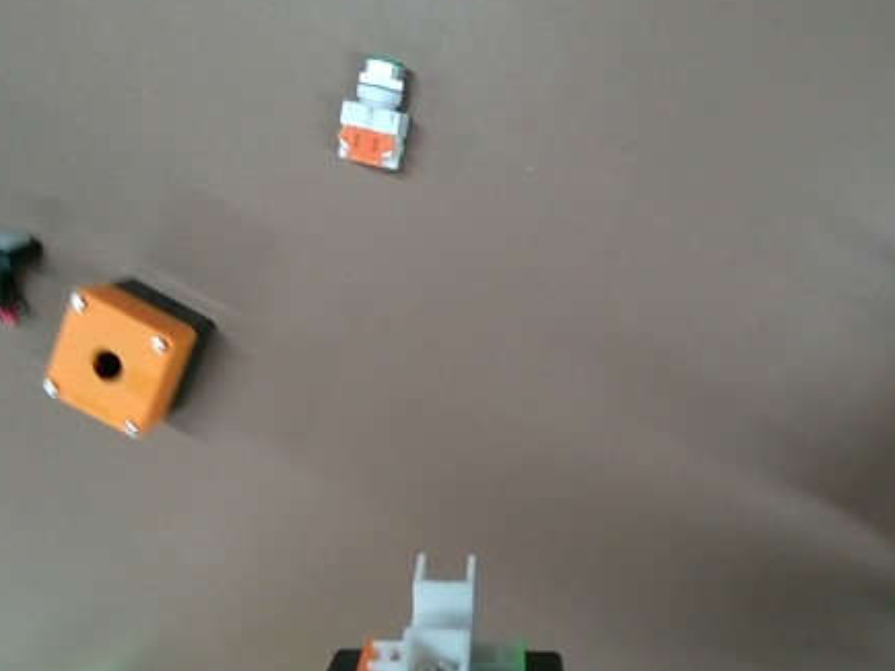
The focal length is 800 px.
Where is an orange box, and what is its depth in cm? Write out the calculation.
Position in the image: (128, 343)
Endpoints: (90, 416), (154, 289)
Size in the image = √((154 - 90)² + (416 - 289)²) = 142 px
Actual size ≈ 9.9 cm
Distance from the camera = focal length × actual size / size in the image = 800 × 9.9 / 142 = 55.8 cm
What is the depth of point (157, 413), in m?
0.543
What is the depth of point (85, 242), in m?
0.557
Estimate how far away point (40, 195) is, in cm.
55.0
